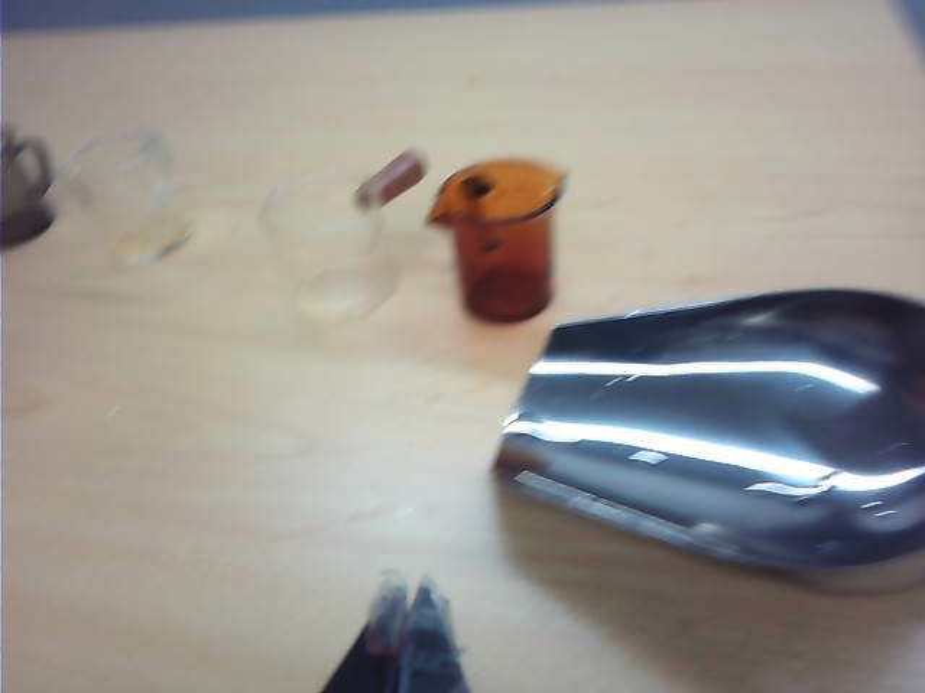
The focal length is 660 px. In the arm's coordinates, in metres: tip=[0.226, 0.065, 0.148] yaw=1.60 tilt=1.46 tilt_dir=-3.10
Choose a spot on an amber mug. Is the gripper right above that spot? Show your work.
Amber mug: at (496, 205)
Spot straight below the gripper: below the image
Offset right in the image: about 0.009 m
Offset up in the image: about 0.247 m
Image right, in the arm's axes = (cos(yaw), sin(yaw)) = (cos(1.60), sin(1.60)) = (-0.029, 1.000)
Image up, in the arm's axes = (-sin(yaw), cos(yaw)) = (-1.000, -0.029)
Move = offset right * image right + offset up * image up = 0.009 * (-0.029, 1.000) + 0.247 * (-1.000, -0.029) = (-0.247, 0.002) m
Goal = tip + move = (0.226, 0.065) + (-0.247, 0.002) = (-0.021, 0.067) m
Length of the move = sqrt((-0.247)^2 + 0.002^2) = 0.247 m
Lined up (within 0.02 m)? 0.247 >= 0.02, so no
